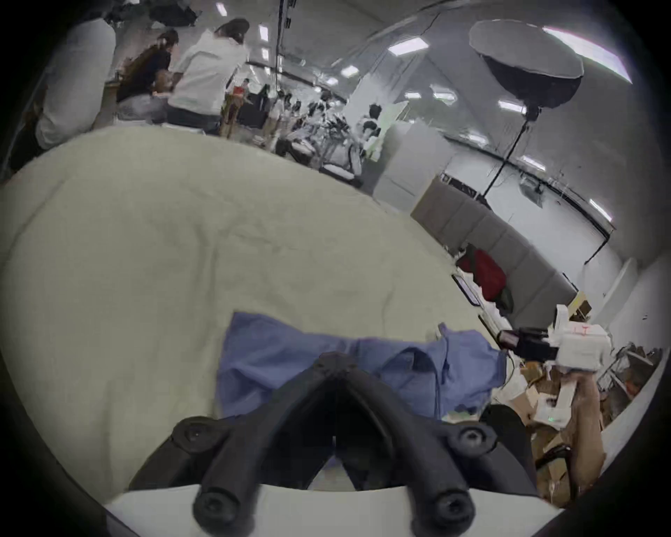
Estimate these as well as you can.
Q1. distance from camera to the spot at pixel <268, 215>?
A1. Looks like 35.2 centimetres.

Q2. Looking at this photo, what's the depth of the spot at pixel <199, 194>?
A2. I'd say 29.1 centimetres.

Q3. which is nearer, the spot at pixel <341, 311> or the spot at pixel <503, 246>
A3. The spot at pixel <341, 311>.

Q4. How far is the spot at pixel <476, 155> from where the picture was taken?
A4. 532.1 centimetres, roughly.

Q5. Determine whether the spot at pixel <298, 166> or the spot at pixel <432, 116> is closer to the camera.
A5. Pretty sure it's the spot at pixel <298, 166>.

Q6. Measure how far the spot at pixel <268, 215> and the spot at pixel <298, 166> are from each other.
A6. It's about 65.2 centimetres.

